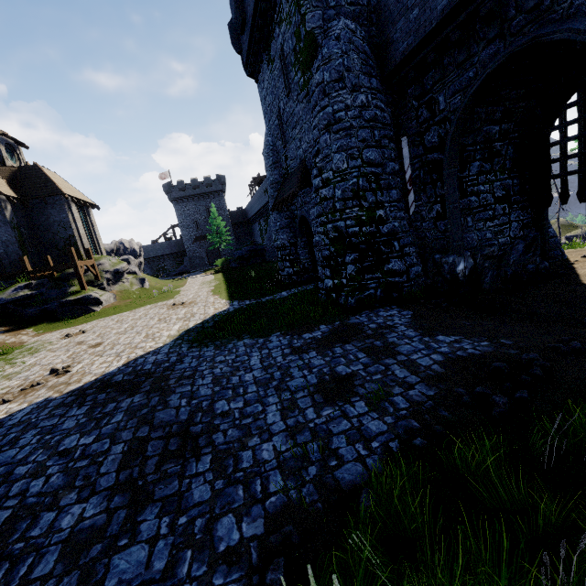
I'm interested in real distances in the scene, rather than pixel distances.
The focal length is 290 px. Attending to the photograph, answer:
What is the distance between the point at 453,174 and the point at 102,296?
2428 centimetres

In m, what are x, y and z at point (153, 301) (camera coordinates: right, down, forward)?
(-10.37, 0.65, 21.77)

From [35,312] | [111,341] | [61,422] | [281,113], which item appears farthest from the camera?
[35,312]

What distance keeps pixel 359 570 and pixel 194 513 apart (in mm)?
2213

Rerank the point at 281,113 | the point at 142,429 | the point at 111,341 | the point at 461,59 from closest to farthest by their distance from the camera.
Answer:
the point at 142,429 → the point at 461,59 → the point at 111,341 → the point at 281,113

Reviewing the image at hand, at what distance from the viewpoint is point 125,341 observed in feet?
38.2

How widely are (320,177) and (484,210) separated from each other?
246 inches

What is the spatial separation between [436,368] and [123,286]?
89.5 feet

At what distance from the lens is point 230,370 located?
7.82 metres

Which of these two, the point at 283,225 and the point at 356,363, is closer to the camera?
the point at 356,363

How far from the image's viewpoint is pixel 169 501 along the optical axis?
4.08 meters

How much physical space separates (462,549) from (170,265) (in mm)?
65184

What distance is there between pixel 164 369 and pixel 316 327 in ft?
16.0

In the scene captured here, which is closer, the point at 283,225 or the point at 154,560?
the point at 154,560

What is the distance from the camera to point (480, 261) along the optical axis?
10.9 meters

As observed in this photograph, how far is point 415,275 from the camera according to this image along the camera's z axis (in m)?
11.7

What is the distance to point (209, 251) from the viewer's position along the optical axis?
220 ft

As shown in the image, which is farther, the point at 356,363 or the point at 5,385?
the point at 5,385

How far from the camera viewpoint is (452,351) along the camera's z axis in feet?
21.6

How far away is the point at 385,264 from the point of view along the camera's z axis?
11.1m

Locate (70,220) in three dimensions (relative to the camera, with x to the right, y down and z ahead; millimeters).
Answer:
(-19454, -6378, 25672)

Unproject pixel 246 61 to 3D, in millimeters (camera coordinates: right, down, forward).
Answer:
(-2927, -14635, 18547)

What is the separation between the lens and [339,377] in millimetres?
6414
